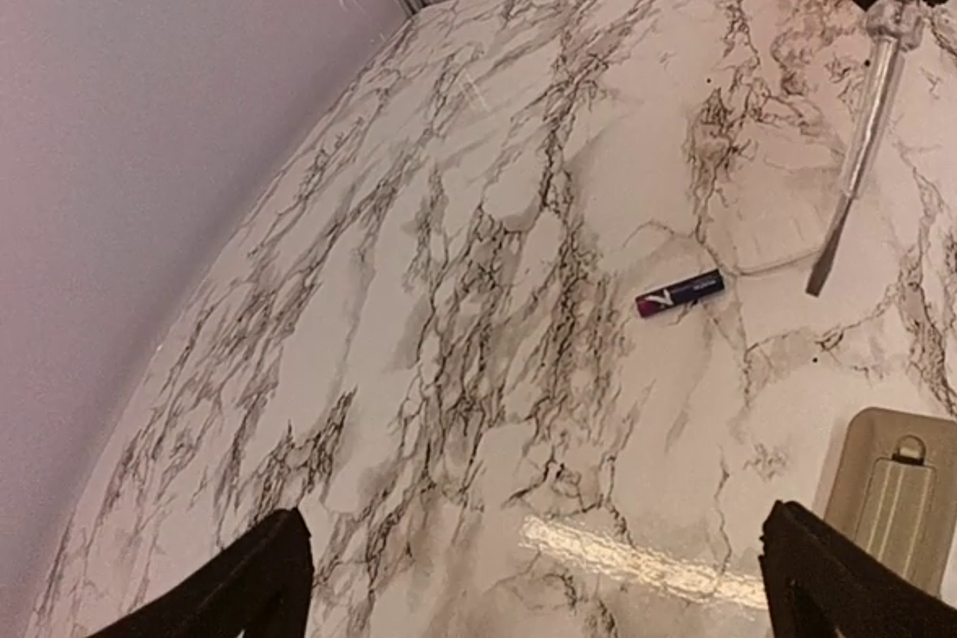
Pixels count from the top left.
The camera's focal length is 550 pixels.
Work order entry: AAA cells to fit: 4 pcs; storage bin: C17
left or right for the dark blue battery at 682,293
Right
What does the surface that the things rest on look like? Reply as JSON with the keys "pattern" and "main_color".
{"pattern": "marble", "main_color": "white"}
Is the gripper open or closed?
open
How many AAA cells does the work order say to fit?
4 pcs
From the tips of the fingers, how far forward along the approach axis is the dark blue battery at 682,293?
16.2 cm
Should the end effector go left or right so it's aligned with the point at 895,500?
Right
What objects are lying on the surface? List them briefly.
battery, screwdriver, beige plastic object
